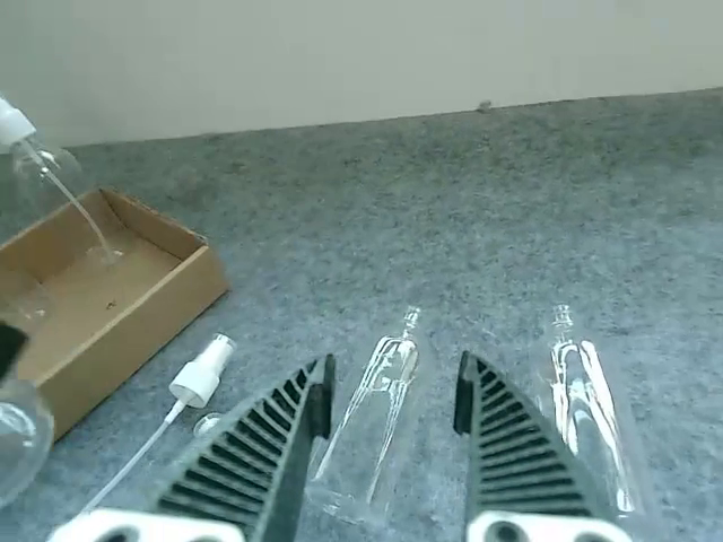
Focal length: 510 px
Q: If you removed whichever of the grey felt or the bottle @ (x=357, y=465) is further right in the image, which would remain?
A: The bottle.
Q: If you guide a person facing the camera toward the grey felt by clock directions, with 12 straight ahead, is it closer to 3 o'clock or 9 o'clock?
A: 9 o'clock.
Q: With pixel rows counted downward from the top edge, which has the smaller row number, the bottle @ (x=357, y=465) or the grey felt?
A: The grey felt.
